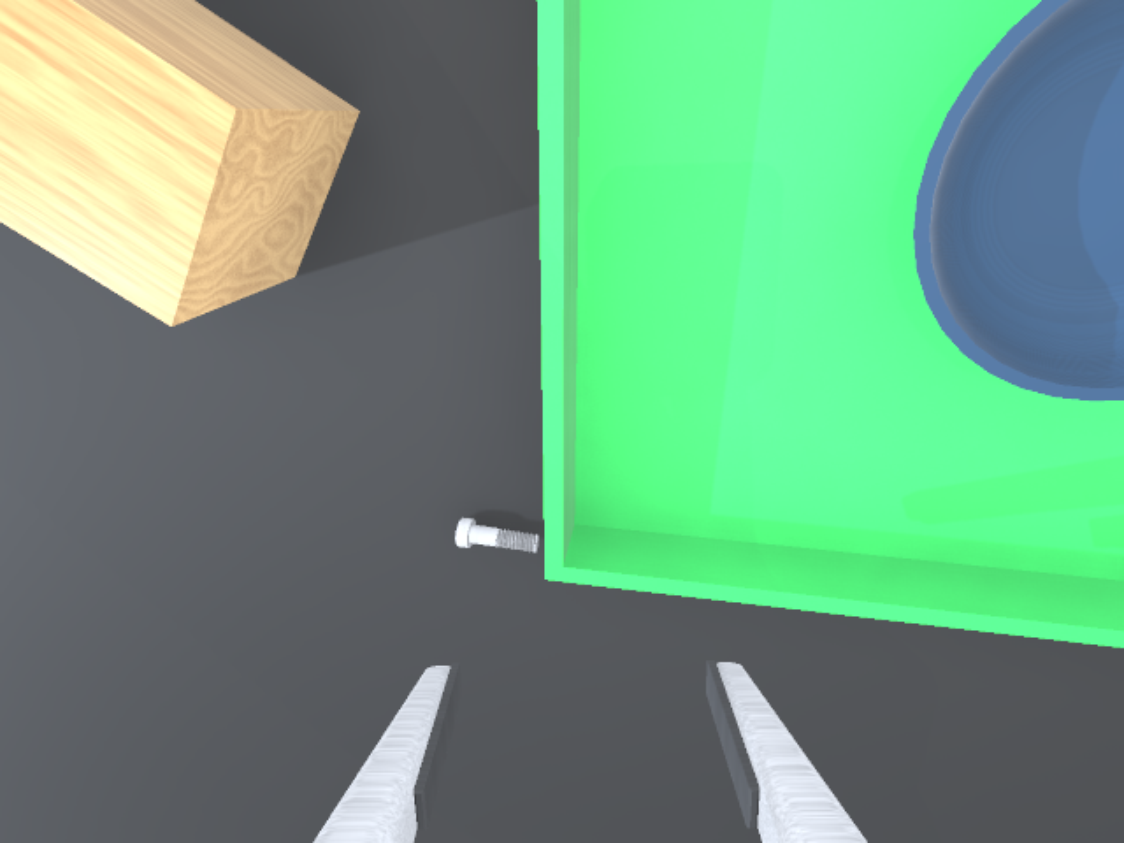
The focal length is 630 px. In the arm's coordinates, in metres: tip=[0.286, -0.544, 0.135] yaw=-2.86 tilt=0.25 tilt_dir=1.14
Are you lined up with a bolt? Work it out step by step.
Bolt: pixel (494, 536)
Spot straight below the gripper: (608, 538)
Error right in the picture ≈ -0.036 m
Error up in the picture ≈ 0.003 m
Picture right, in the arm's axes = (cos(yaw), sin(yaw)) = (cos(-2.86), sin(-2.86)) = (-0.961, -0.278)
Picture up, in the arm's axes = (-sin(yaw), cos(yaw)) = (0.278, -0.961)
Move = error right * picture right + error up * picture up = -0.036 * (-0.961, -0.278) + 0.003 * (0.278, -0.961) = (0.035, 0.007) m
New position = tip + move = (0.286, -0.544) + (0.035, 0.007) = (0.321, -0.537) m
Distance to move = sqrt(0.035^2 + 0.007^2) = 0.036 m
Lined up (within 0.02 m)? 0.036 >= 0.02, so no
